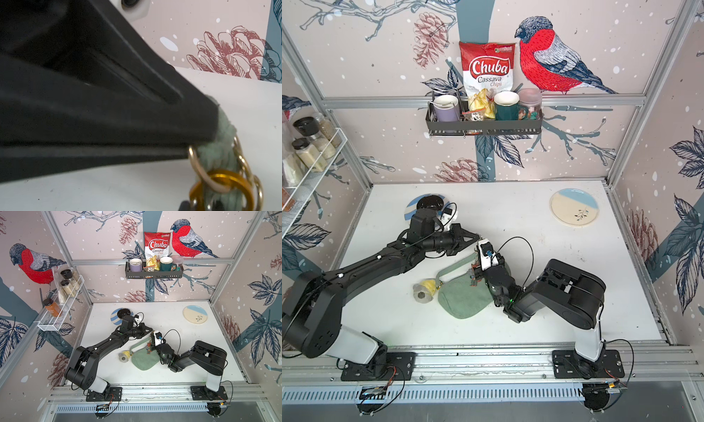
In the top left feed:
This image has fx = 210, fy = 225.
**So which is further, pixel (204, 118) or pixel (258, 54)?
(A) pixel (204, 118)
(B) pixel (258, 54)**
B

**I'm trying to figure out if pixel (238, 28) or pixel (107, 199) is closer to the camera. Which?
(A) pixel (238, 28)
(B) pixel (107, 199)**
B

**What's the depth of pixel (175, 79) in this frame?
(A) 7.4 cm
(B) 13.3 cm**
A

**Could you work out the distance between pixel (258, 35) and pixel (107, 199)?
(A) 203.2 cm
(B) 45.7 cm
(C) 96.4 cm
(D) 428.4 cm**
B

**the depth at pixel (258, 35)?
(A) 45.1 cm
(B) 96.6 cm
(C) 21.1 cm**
A

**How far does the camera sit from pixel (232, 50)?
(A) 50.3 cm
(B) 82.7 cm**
A

